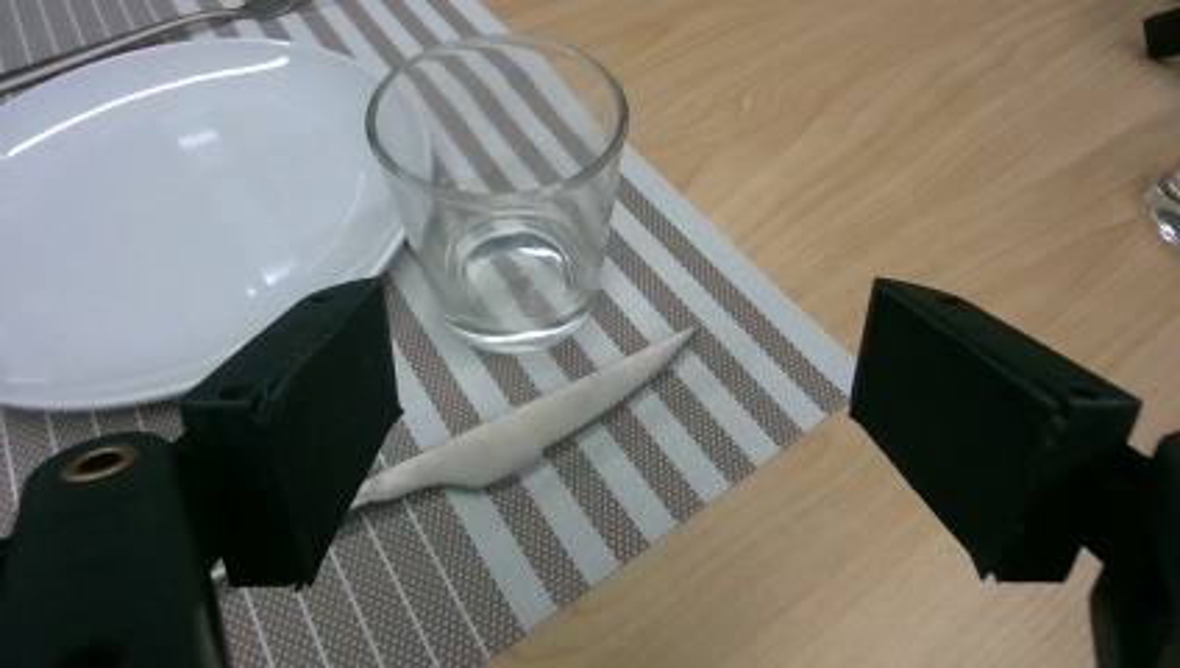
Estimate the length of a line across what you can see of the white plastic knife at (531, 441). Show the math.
True size ≈ 2.0 cm
Edge pixels: (515, 407), (540, 460)
Apparent size = √((540 − 515)² + (460 − 407)²) = 59 px
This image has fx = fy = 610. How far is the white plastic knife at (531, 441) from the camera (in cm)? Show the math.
Distance = focal length × true size ÷ apparent size = 610 × 2.0 ÷ 59 = 20.7 cm
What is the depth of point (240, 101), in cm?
29.2
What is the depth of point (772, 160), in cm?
28.9
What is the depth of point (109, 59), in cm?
28.7
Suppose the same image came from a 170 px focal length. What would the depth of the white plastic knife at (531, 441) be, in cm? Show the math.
Distance = focal length × true size ÷ apparent size = 170 × 2.0 ÷ 59 = 5.8 cm
